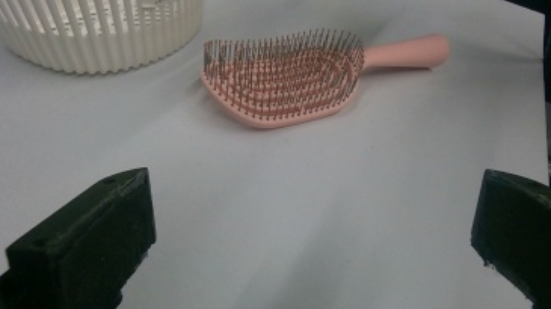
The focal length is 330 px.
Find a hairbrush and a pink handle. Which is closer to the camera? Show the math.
Hairbrush: at (280, 79), depth ≈ 24.1 cm
Pink handle: at (420, 52), depth ≈ 28.3 cm
Comparison: 24.1 < 28.3
Closer to the camera: hairbrush
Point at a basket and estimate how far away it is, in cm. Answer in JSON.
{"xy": [91, 26], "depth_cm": 19.7}
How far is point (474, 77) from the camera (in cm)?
31.8
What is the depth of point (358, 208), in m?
0.19
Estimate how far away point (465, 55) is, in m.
0.34
